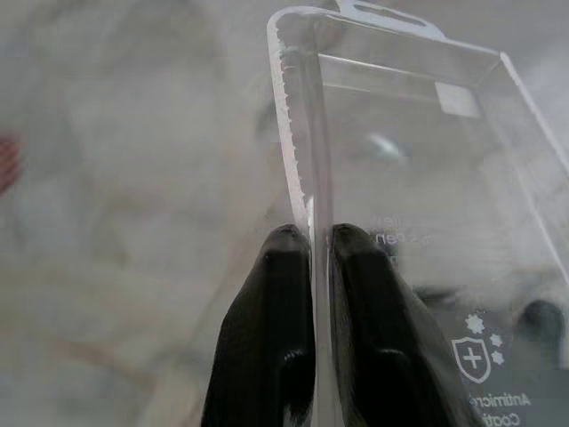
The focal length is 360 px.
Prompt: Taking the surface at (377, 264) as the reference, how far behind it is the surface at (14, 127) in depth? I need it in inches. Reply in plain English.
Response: Relative to the surface at (377, 264), the surface at (14, 127) is further back by 32.5 inches.

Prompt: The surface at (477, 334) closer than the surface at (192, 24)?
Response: yes

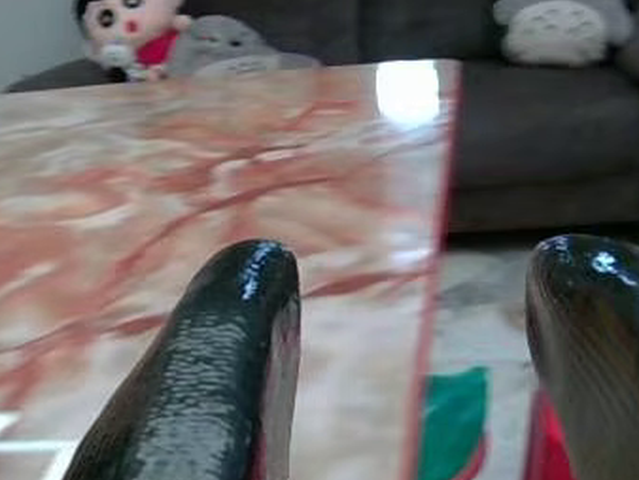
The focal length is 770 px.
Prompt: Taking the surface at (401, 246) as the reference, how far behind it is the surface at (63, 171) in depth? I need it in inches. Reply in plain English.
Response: Relative to the surface at (401, 246), the surface at (63, 171) is further back by 7.6 inches.

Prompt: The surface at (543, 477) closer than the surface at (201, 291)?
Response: no

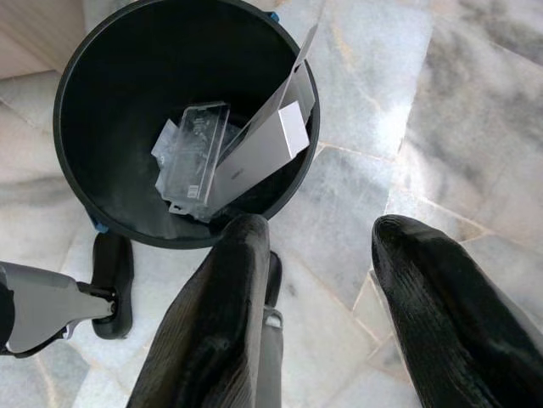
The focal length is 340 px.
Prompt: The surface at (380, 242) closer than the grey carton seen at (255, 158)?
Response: yes

